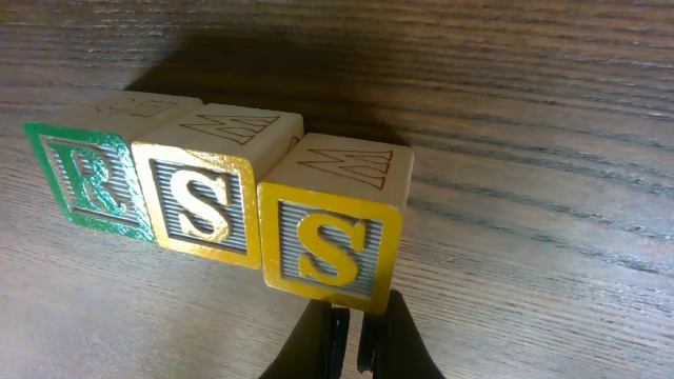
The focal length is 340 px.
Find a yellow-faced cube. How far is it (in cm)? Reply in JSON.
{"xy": [333, 190], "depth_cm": 6.9}
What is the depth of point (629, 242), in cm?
8.7
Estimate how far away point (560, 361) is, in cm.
11.2
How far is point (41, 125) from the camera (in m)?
0.081
